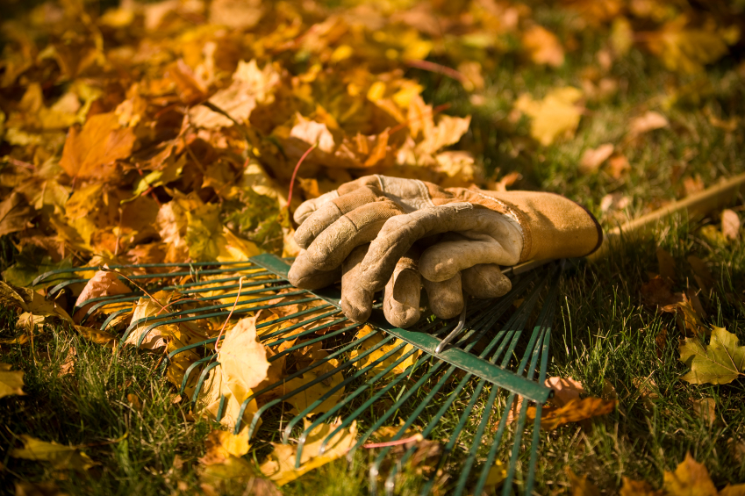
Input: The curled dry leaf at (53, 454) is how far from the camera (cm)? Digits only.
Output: 42.3
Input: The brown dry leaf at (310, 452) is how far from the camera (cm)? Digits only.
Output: 43.1
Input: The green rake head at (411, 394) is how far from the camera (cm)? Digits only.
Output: 48.4
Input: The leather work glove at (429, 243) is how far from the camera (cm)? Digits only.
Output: 51.7
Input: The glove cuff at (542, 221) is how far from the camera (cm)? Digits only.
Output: 53.9
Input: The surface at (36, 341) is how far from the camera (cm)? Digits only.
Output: 51.9
